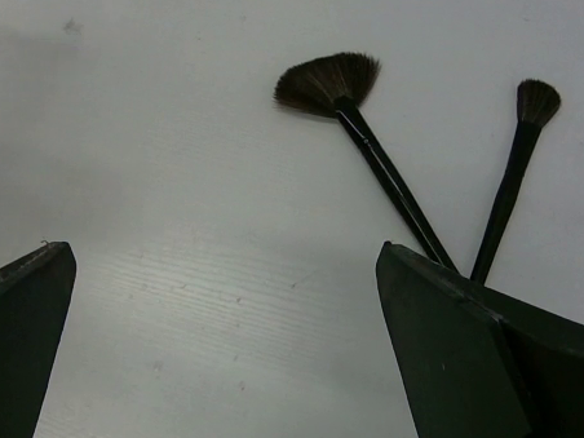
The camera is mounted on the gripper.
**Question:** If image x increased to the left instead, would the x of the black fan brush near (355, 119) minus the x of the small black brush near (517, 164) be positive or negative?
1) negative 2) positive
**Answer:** 2)

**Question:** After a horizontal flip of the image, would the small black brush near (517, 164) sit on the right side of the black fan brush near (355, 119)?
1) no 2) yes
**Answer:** 1)

